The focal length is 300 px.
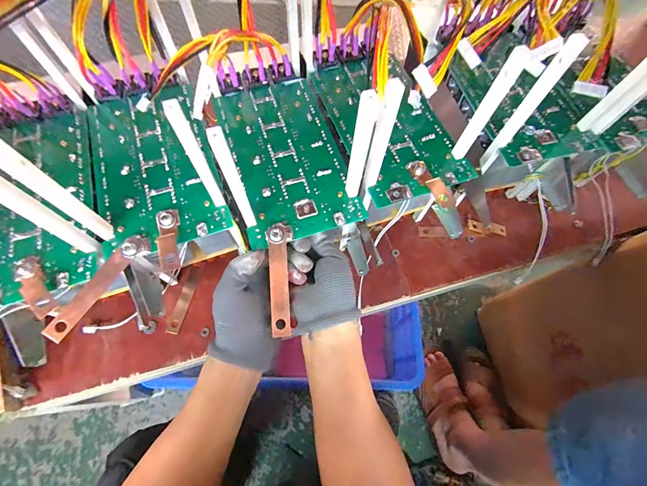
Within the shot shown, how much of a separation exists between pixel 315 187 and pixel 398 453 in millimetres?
286

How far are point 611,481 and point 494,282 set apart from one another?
0.715 meters

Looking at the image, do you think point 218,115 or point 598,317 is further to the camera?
point 598,317

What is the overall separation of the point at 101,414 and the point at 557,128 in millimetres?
1127

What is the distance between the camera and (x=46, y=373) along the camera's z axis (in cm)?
41.4

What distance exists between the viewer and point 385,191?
1.134 feet

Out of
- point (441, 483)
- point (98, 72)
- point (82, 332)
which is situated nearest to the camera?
point (98, 72)

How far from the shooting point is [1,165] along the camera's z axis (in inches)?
8.21

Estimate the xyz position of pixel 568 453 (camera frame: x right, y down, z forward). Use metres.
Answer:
(0.293, 0.252, 0.365)

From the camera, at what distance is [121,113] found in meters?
0.385

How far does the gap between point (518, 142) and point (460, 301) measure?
663 millimetres

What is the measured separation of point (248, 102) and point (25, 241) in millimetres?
289

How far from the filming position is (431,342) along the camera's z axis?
864mm

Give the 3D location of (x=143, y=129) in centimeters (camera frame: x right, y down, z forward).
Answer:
(-22.1, -14.0, 37.4)

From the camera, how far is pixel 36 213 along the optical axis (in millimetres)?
256

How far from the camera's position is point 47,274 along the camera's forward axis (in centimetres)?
30.0

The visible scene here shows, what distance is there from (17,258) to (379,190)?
1.249 feet

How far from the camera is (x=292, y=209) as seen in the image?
0.334 m

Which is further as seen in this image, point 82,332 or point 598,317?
point 598,317

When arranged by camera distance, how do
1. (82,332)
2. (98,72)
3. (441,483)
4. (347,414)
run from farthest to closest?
(441,483) → (82,332) → (98,72) → (347,414)

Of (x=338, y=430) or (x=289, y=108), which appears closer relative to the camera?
(x=338, y=430)

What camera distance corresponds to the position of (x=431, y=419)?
0.746 meters

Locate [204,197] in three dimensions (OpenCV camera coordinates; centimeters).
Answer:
(-13.2, -5.0, 33.7)
